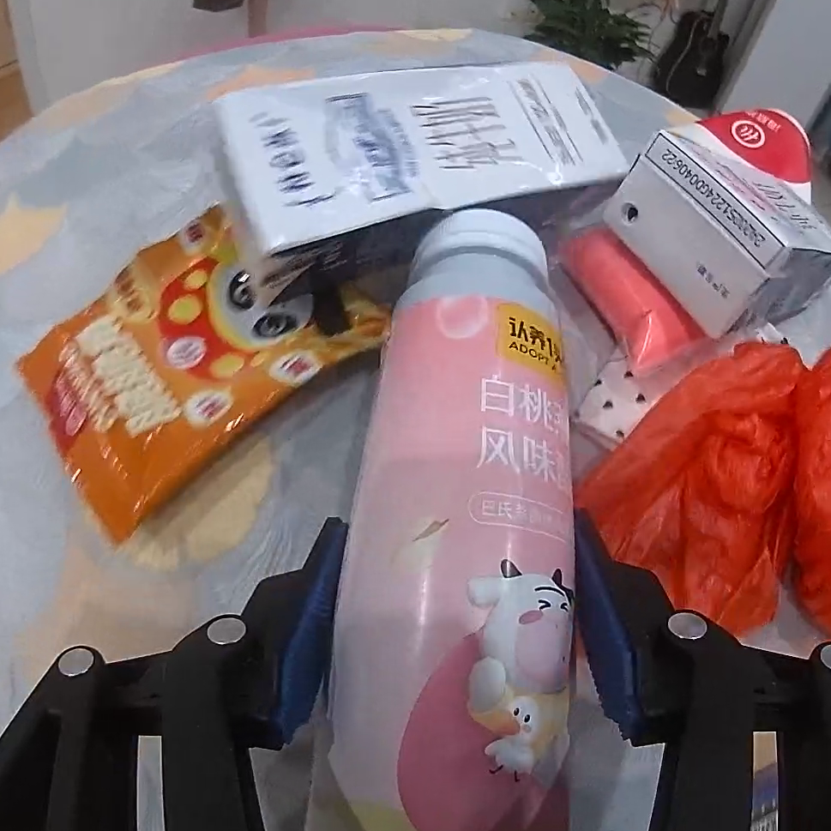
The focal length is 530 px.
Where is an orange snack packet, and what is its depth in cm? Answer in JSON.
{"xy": [157, 376], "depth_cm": 13.2}
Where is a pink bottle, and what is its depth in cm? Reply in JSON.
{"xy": [438, 814], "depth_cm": 6.3}
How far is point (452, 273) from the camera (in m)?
0.13
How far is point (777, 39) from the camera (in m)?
1.70
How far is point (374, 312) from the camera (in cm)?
15.6
